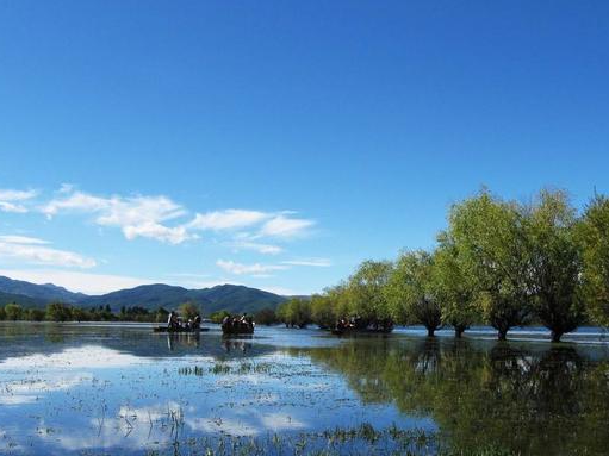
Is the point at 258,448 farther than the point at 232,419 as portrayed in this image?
No

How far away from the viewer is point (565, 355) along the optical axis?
4979 cm

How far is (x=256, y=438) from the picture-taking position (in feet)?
54.9

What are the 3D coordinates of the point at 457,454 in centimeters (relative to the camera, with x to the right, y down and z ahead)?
(379, 562, 1446)

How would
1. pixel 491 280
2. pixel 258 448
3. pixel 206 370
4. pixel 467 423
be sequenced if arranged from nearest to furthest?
pixel 258 448 → pixel 467 423 → pixel 206 370 → pixel 491 280

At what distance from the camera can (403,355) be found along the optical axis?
157 ft

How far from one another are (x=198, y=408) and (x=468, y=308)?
189 ft

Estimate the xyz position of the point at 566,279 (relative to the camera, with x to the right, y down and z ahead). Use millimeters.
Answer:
(28866, 5651, 64227)

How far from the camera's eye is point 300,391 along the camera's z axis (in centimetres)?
2668

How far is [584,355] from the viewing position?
50852 mm

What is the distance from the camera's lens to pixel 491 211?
6929cm

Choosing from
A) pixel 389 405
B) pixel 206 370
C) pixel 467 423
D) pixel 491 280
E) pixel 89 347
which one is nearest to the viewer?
pixel 467 423

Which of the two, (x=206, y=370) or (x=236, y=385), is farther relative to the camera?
(x=206, y=370)

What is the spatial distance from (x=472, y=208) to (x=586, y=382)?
1745 inches

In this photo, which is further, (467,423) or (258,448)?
(467,423)

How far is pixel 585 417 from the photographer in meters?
20.4

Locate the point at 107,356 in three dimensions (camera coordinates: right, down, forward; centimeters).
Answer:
(-1541, 1010, 4607)

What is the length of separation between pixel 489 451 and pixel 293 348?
4774 cm

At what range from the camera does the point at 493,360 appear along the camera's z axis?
4392 centimetres

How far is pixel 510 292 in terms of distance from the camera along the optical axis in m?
66.1

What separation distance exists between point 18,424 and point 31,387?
348 inches

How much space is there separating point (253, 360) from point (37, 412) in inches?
935

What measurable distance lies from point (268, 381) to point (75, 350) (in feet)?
93.1
